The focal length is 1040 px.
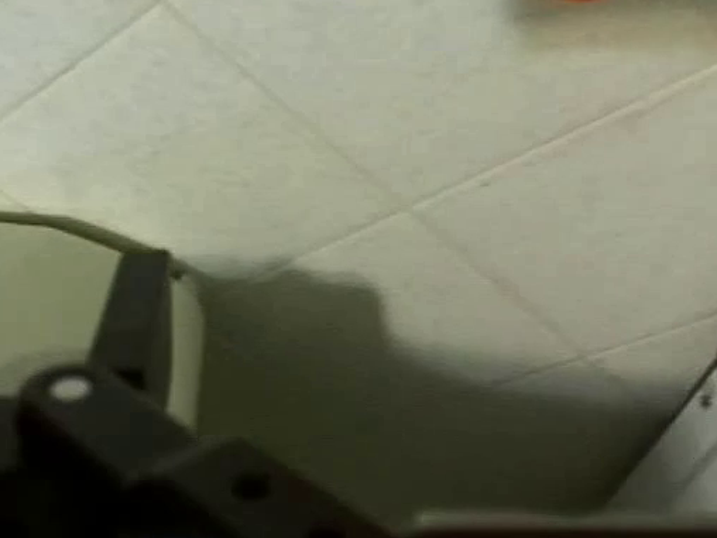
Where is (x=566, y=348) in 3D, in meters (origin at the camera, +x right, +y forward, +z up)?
(0.077, 0.401, -0.029)

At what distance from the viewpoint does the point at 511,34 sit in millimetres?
280

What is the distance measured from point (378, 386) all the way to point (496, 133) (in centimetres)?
15.6

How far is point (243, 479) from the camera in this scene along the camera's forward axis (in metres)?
0.094

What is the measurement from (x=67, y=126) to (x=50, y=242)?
0.162ft

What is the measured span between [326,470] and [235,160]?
0.220 m

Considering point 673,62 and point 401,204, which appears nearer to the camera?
point 673,62

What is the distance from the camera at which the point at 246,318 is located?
15.82 inches

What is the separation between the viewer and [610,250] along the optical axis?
13.87 inches

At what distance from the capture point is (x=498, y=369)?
1.371ft

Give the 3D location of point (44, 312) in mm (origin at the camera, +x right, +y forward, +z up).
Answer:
(-102, 329, -14)

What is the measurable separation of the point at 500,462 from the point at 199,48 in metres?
0.266

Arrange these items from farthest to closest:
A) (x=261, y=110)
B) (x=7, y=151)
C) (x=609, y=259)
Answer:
1. (x=609, y=259)
2. (x=7, y=151)
3. (x=261, y=110)

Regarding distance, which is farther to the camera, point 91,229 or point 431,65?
point 91,229

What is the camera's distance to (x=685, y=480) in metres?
0.382

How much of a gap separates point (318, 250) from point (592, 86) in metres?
0.114

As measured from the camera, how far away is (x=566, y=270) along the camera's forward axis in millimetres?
362

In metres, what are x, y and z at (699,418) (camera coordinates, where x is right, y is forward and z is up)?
(0.116, 0.377, -0.051)

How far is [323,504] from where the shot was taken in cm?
9.2

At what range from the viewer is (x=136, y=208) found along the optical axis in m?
0.350

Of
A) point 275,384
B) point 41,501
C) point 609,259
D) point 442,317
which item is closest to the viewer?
point 41,501

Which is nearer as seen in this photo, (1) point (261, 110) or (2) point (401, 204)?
(1) point (261, 110)
